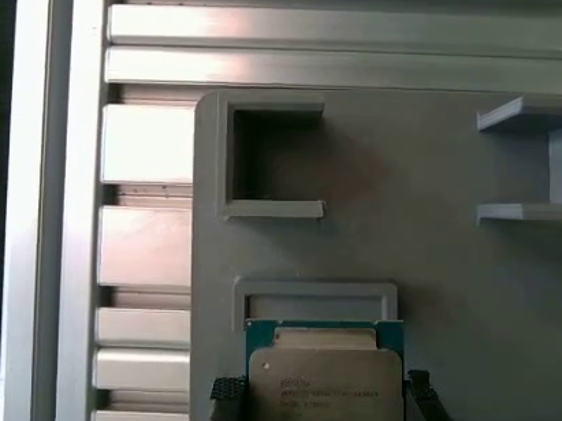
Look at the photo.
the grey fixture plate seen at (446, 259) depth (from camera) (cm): 20
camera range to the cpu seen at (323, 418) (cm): 15
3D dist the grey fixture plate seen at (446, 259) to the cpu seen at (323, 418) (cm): 8
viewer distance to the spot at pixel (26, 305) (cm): 22
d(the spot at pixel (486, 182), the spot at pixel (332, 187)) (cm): 6
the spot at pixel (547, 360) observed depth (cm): 20
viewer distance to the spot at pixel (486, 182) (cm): 20
